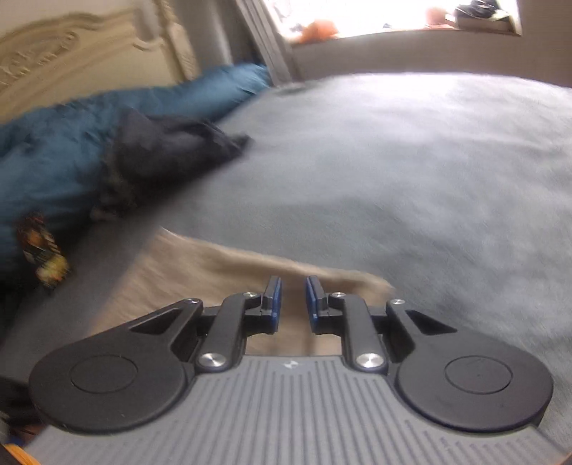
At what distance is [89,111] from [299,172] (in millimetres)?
729

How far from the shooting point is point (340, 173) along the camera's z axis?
13.31 inches

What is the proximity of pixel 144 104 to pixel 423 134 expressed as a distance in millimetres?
764

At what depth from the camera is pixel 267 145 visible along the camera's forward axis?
51.1cm

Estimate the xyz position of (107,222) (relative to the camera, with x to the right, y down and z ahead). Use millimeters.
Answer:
(-399, -6, 478)

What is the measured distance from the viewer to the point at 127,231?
412 millimetres

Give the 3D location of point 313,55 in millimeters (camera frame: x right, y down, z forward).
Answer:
(134, -1049, 1411)

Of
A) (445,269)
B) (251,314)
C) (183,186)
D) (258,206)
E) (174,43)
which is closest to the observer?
(251,314)

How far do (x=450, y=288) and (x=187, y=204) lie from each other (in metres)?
0.394

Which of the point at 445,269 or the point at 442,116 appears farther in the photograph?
the point at 442,116

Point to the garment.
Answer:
[222, 271]

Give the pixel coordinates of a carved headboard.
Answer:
(72, 53)

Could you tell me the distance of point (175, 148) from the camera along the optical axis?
436 mm

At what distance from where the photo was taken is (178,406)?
0.134ft

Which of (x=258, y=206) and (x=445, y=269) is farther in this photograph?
(x=258, y=206)

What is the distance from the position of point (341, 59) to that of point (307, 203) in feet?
4.712

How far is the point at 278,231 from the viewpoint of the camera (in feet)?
0.929

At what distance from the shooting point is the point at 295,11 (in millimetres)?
1525

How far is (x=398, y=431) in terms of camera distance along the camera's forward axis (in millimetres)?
36
